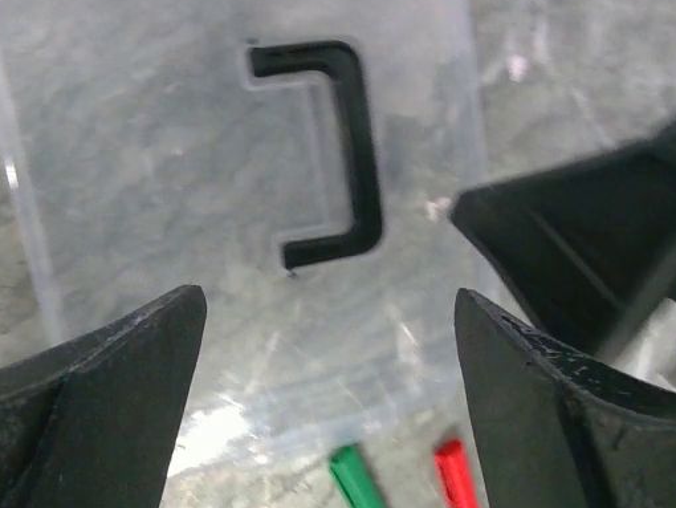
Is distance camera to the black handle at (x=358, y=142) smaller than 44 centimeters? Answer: Yes
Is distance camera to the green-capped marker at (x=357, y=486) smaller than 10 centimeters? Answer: No
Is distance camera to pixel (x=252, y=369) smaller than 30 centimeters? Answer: Yes
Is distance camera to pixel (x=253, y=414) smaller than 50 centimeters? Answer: Yes
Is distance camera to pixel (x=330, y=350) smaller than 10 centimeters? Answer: No
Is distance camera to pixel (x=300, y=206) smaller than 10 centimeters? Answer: No
